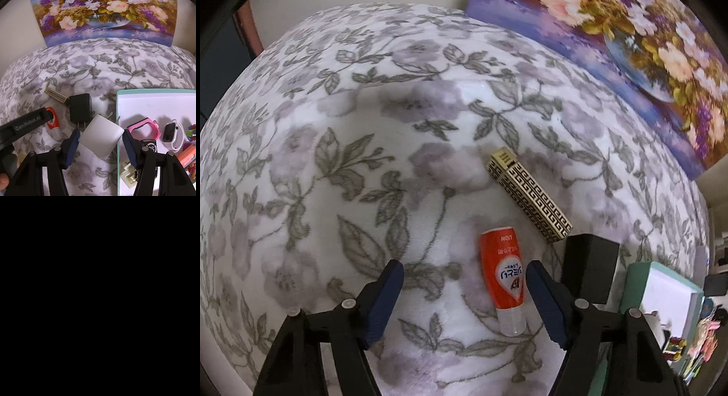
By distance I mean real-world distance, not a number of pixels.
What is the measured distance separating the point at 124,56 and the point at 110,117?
0.611ft

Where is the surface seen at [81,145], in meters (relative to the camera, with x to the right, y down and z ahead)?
(-0.032, 0.092, 0.161)

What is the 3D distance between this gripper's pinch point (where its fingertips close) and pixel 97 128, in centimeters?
3.0

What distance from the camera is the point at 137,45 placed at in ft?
0.927

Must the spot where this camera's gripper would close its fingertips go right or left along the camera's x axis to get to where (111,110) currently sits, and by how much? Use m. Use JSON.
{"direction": "right", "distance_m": 0.023}

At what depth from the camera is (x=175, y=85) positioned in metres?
0.189

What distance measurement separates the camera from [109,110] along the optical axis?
18.6 centimetres

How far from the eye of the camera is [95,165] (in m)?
0.139

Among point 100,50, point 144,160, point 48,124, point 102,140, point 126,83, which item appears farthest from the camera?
point 100,50

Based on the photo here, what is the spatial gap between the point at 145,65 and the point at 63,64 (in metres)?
0.244

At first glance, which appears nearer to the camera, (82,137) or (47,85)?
(82,137)

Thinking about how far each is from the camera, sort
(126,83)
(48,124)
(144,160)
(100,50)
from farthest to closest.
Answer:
(100,50) → (126,83) → (48,124) → (144,160)

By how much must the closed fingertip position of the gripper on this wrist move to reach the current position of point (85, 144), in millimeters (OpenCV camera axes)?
(-18, 4, -32)

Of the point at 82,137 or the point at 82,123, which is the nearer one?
the point at 82,137

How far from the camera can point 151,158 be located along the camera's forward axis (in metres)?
0.054

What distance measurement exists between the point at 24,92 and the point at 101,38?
0.358 meters

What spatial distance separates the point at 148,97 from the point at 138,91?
3.5 centimetres

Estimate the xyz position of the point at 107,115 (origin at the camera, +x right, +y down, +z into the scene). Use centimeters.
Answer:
(1.8, 3.4, 18.2)

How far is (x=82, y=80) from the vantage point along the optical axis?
0.757 feet

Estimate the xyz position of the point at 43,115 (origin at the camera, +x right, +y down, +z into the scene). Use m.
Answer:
(-0.071, 0.021, 0.103)

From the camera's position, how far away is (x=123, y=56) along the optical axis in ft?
0.826

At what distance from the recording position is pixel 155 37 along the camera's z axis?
0.882ft

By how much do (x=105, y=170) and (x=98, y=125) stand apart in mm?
108

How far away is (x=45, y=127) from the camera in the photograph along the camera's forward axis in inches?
7.44

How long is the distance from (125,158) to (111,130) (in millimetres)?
90

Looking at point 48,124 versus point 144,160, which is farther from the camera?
point 48,124

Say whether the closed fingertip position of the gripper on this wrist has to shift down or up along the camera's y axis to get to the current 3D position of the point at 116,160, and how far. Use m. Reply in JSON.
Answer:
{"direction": "down", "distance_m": 0.066}
